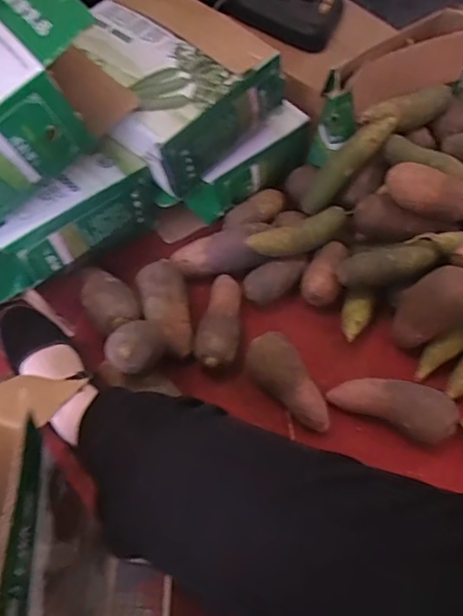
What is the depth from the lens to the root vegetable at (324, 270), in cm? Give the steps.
Opposite edges: (331, 241), (319, 308)
Physical size across the view ≈ 12.0 cm
Size in pixels = √((331 − 319)² + (308 − 241)²) = 68 px
Focal length ≈ 490 px
Depth = focal length × physical size / size in pixels = 490 × 12.0 / 68 = 86.5 cm
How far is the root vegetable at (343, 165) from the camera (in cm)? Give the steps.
Opposite edges: (388, 116), (302, 210)
Physical size across the view ≈ 23.7 cm
Size in pixels = √((388 − 302)² + (210 − 116)²) = 127 px
Depth = focal length × physical size / size in pixels = 490 × 23.7 / 127 = 91.4 cm
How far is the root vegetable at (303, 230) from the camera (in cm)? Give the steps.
Opposite edges: (249, 247), (348, 212)
Physical size across the view ≈ 18.3 cm
Size in pixels = √((348 − 249)² + (247 − 212)²) = 105 px
Depth = focal length × physical size / size in pixels = 490 × 18.3 / 105 = 85.4 cm
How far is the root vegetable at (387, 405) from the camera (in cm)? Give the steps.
Opposite edges: (340, 384), (454, 432)
Physical size across the view ≈ 19.0 cm
Size in pixels = √((454 − 340)² + (432 − 384)²) = 124 px
Depth = focal length × physical size / size in pixels = 490 × 19.0 / 124 = 75.1 cm
